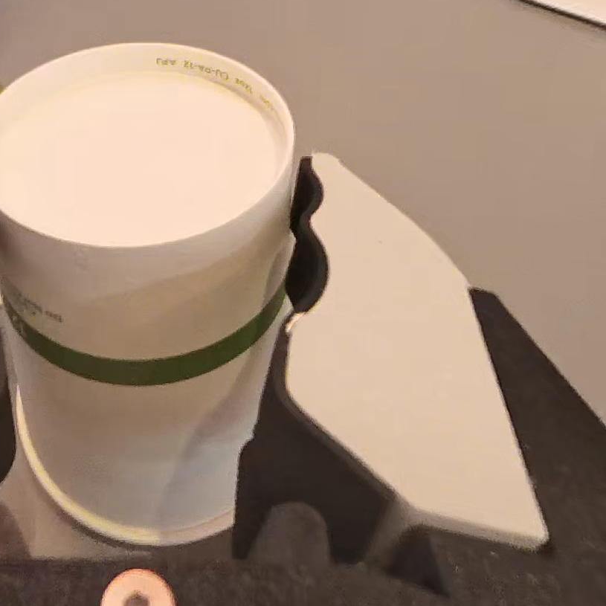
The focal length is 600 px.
If you stretched a string from the upturned paper cup at (136,264) straight to the surface at (203,530), how long would it be?
=> 0.105 m
Distance of the grey table at (511,179) from the lens?
=> 0.291 m
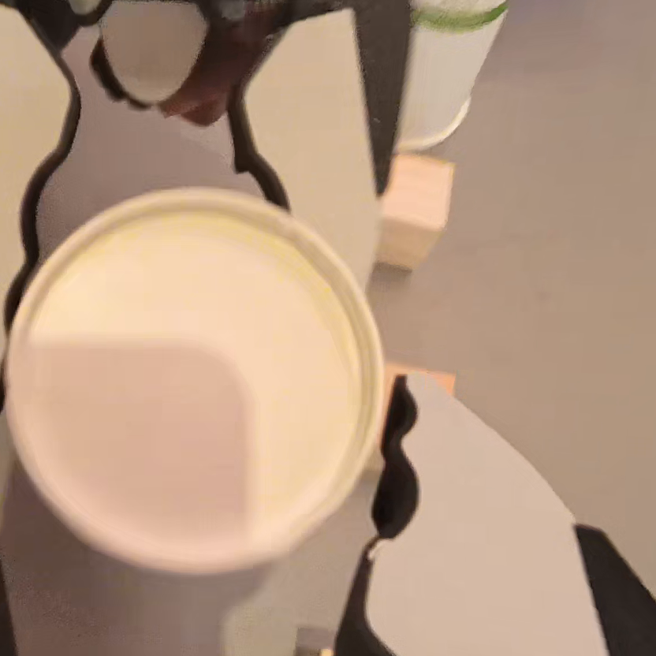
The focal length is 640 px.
If you stretched a string from the wooden cube at (415,213) straight to the surface at (5,551), how long would it be?
=> 0.254 m
Distance of the surface at (253,578) from the lens?
=> 0.279 m
